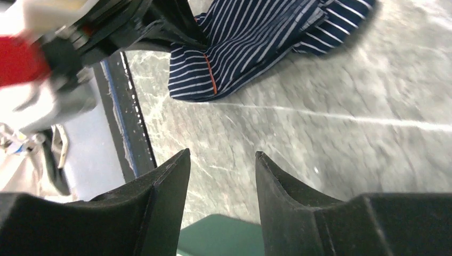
Gripper needs to go left or right to reach the navy white-striped underwear at (255, 29)?
Options: right | left
right
Would the hand remain short of the navy white-striped underwear at (255, 29) following a 20 cm forward move along its axis?
Options: No | Yes
No
